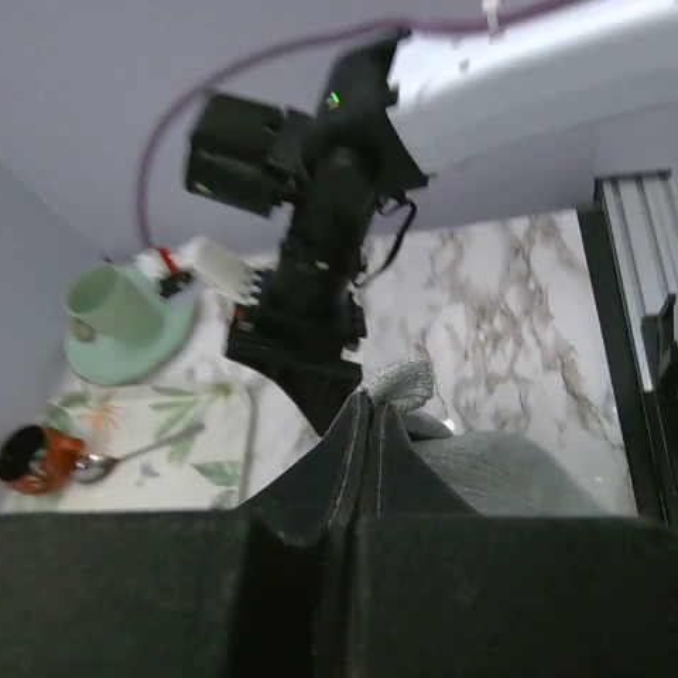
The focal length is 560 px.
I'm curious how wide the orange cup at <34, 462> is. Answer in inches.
Approximately 3.5 in.
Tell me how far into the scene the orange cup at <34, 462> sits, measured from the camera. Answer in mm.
It's 651 mm away.
